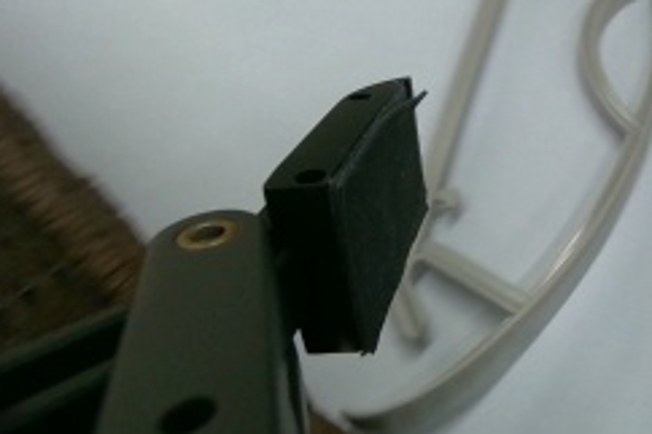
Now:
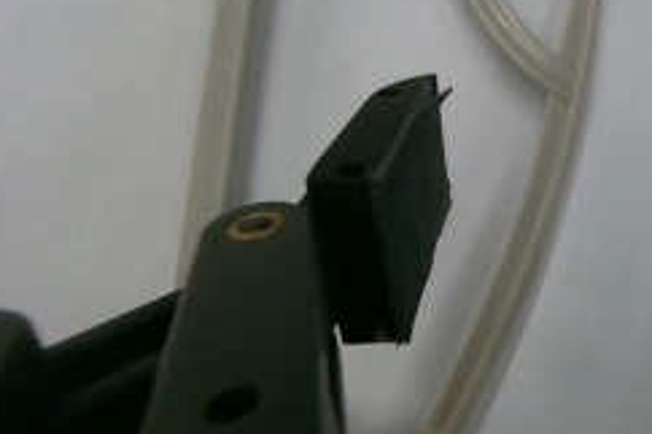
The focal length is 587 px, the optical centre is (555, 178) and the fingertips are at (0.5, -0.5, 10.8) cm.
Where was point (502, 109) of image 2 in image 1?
[596, 145]
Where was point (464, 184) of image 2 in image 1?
[556, 197]
